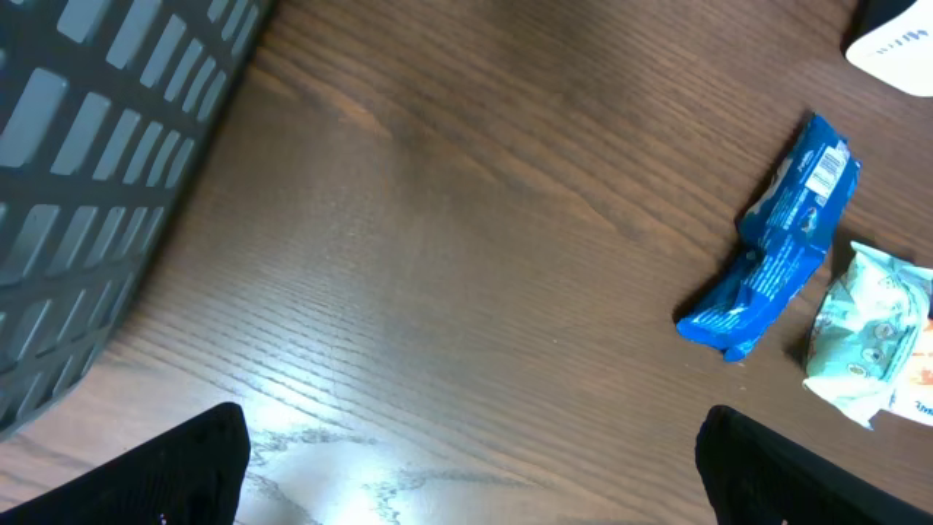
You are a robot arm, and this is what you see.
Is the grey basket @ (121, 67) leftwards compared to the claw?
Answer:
Yes.
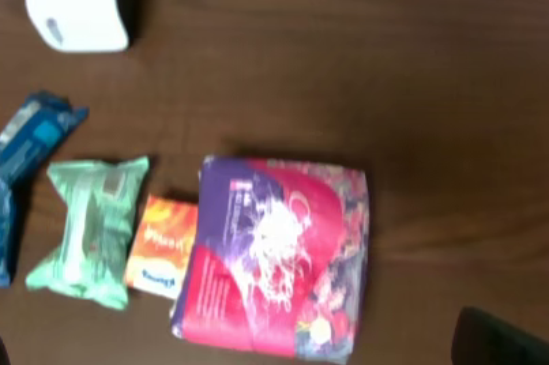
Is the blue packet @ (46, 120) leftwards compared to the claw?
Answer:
Yes.
